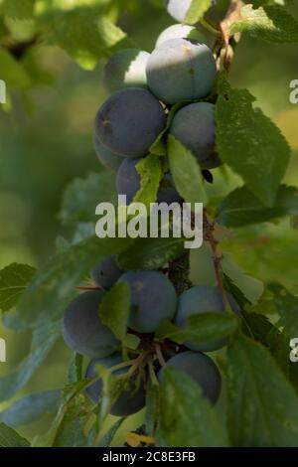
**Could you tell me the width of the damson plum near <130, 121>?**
Around 1.1 in across.

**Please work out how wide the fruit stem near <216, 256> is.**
I'd put it at 0.1 in.

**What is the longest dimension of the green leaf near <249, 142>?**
Looks like 2.0 in.

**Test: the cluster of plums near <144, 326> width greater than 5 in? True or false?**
false

